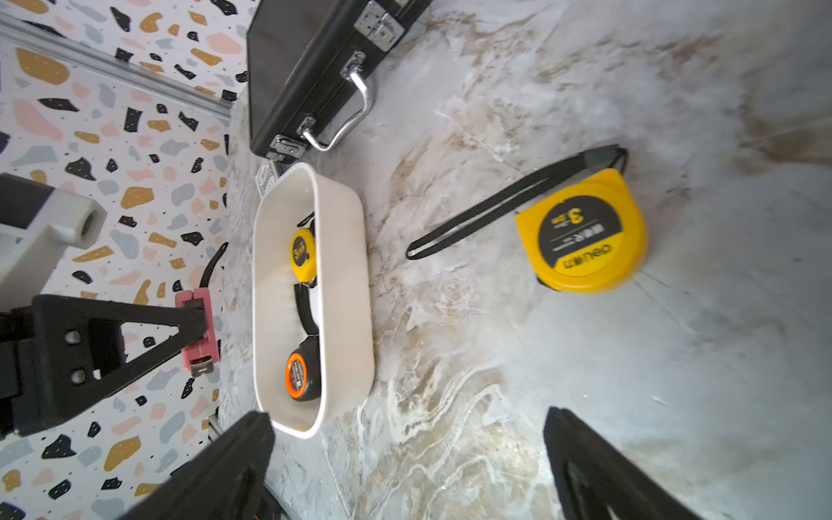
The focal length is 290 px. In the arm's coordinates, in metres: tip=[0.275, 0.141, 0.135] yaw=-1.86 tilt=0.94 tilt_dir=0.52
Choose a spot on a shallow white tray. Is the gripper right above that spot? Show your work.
Shallow white tray: pixel (304, 192)
Going straight down, the gripper lands at: (550, 366)
Error right in the image ≈ -0.258 m
Error up in the image ≈ 0.155 m
Image right, in the arm's axes = (cos(yaw), sin(yaw)) = (cos(-1.86), sin(-1.86)) = (-0.285, -0.958)
Image up, in the arm's axes = (-sin(yaw), cos(yaw)) = (0.958, -0.285)
Move = error right * image right + error up * image up = -0.258 * (-0.285, -0.958) + 0.155 * (0.958, -0.285) = (0.222, 0.203) m
Goal = tip + move = (0.275, 0.141) + (0.222, 0.203) = (0.497, 0.344) m
Length of the move = sqrt(0.222^2 + 0.203^2) = 0.301 m
Lined up (within 0.02 m)? 0.301 >= 0.02, so no
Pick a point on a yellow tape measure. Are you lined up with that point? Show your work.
Yellow tape measure: pixel (582, 230)
Going straight down, the gripper lands at: (550, 366)
Error right in the image ≈ 0.030 m
Error up in the image ≈ 0.071 m
Image right, in the arm's axes = (cos(yaw), sin(yaw)) = (cos(-1.86), sin(-1.86)) = (-0.285, -0.958)
Image up, in the arm's axes = (-sin(yaw), cos(yaw)) = (0.958, -0.285)
Move = error right * image right + error up * image up = 0.030 * (-0.285, -0.958) + 0.071 * (0.958, -0.285) = (0.059, -0.049) m
Goal = tip + move = (0.275, 0.141) + (0.059, -0.049) = (0.334, 0.092) m
Length of the move = sqrt(0.059^2 + (-0.049)^2) = 0.077 m
Lined up (within 0.02 m)? 0.077 >= 0.02, so no
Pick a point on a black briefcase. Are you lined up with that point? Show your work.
Black briefcase: pixel (319, 44)
Going straight down, the gripper lands at: (550, 366)
Error right in the image ≈ -0.174 m
Error up in the image ≈ 0.266 m
Image right, in the arm's axes = (cos(yaw), sin(yaw)) = (cos(-1.86), sin(-1.86)) = (-0.285, -0.958)
Image up, in the arm's axes = (-sin(yaw), cos(yaw)) = (0.958, -0.285)
Move = error right * image right + error up * image up = -0.174 * (-0.285, -0.958) + 0.266 * (0.958, -0.285) = (0.304, 0.091) m
Goal = tip + move = (0.275, 0.141) + (0.304, 0.091) = (0.579, 0.232) m
Length of the move = sqrt(0.304^2 + 0.091^2) = 0.317 m
Lined up (within 0.02 m)? 0.317 >= 0.02, so no
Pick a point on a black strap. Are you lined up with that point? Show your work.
Black strap: pixel (553, 174)
Going straight down, the gripper lands at: (550, 366)
Error right in the image ≈ 0.011 m
Error up in the image ≈ 0.111 m
Image right, in the arm's axes = (cos(yaw), sin(yaw)) = (cos(-1.86), sin(-1.86)) = (-0.285, -0.958)
Image up, in the arm's axes = (-sin(yaw), cos(yaw)) = (0.958, -0.285)
Move = error right * image right + error up * image up = 0.011 * (-0.285, -0.958) + 0.111 * (0.958, -0.285) = (0.103, -0.042) m
Goal = tip + move = (0.275, 0.141) + (0.103, -0.042) = (0.378, 0.099) m
Length of the move = sqrt(0.103^2 + (-0.042)^2) = 0.111 m
Lined up (within 0.02 m)? 0.111 >= 0.02, so no
